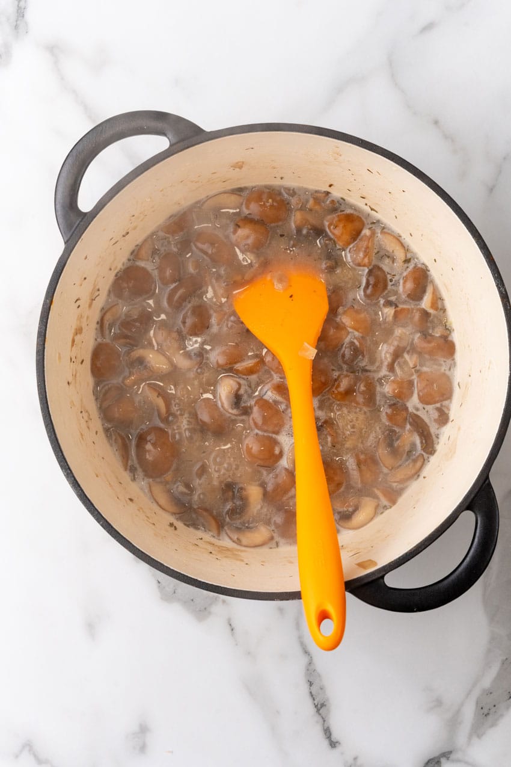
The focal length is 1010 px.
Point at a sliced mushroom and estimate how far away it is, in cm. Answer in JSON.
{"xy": [146, 365], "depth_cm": 68.5}
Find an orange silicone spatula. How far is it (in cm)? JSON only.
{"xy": [294, 343], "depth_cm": 65.8}
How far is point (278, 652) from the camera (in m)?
0.705
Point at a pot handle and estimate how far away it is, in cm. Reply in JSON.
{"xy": [103, 142], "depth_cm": 59.6}
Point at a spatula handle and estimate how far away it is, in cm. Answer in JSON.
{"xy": [315, 518], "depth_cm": 62.4}
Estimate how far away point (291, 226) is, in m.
0.693
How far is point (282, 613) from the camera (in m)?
0.703
